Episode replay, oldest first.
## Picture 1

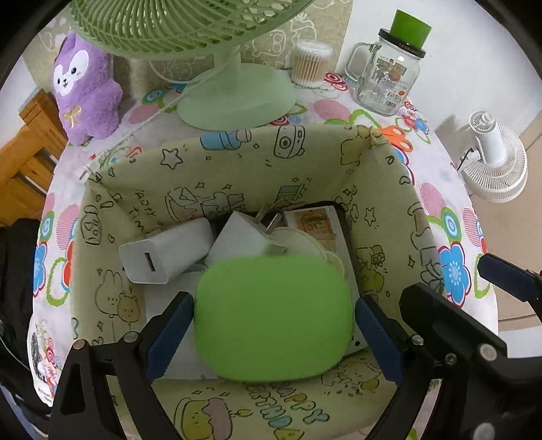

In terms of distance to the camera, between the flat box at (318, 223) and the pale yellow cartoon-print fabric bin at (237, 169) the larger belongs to the flat box.
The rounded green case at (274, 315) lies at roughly 0.102 metres from the camera.
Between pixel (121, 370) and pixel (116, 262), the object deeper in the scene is pixel (116, 262).
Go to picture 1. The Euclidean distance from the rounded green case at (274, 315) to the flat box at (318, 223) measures 0.085 metres.
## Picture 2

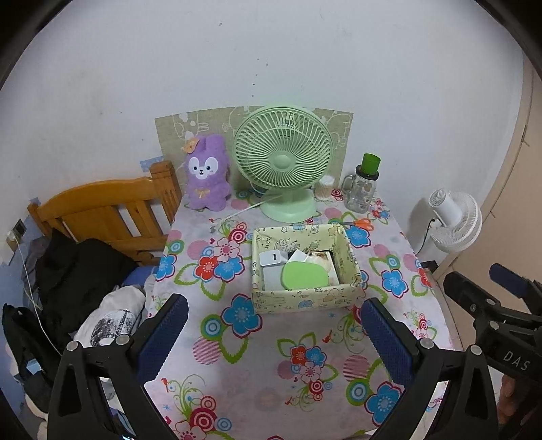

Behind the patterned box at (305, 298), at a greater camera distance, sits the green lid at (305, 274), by 0.055 metres.
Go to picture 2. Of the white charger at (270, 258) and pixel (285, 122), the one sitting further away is the white charger at (270, 258).
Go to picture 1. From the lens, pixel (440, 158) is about 0.246 metres away.
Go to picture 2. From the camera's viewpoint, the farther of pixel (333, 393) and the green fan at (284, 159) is the green fan at (284, 159).
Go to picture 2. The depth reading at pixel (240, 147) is 0.406 metres.
